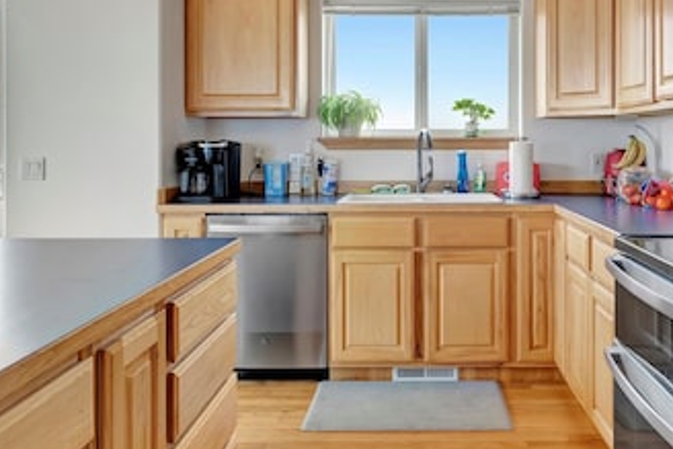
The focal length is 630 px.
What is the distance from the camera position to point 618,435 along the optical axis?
189cm

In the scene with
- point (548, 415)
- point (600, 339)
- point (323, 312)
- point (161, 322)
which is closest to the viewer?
point (161, 322)

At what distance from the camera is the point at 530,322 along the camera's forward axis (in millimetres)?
2985

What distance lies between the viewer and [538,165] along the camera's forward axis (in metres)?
3.50

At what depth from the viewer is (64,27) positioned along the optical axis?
124 inches

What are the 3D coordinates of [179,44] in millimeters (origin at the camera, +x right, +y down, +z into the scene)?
(-789, -938, 3298)

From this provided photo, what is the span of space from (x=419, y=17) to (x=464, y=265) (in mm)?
1530

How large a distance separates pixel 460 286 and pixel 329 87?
56.9 inches

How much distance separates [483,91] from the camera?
3584 mm

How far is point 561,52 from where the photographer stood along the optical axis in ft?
9.81

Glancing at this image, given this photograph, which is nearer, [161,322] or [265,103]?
[161,322]

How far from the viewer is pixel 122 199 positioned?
10.5ft

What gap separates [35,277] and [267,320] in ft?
5.99

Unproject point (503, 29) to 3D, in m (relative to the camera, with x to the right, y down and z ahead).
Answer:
(0.99, -1.15, 3.52)

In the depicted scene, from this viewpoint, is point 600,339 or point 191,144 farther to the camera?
point 191,144

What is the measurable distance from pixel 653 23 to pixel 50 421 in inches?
92.6

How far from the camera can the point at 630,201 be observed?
9.34 ft

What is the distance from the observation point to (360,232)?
3057 mm

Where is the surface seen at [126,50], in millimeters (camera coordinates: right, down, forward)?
(-991, -848, 3120)

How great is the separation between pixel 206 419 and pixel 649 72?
6.65 ft

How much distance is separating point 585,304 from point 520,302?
24.0 inches

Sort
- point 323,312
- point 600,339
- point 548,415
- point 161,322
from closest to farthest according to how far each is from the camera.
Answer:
point 161,322 < point 600,339 < point 548,415 < point 323,312

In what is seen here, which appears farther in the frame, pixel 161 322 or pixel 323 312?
pixel 323 312
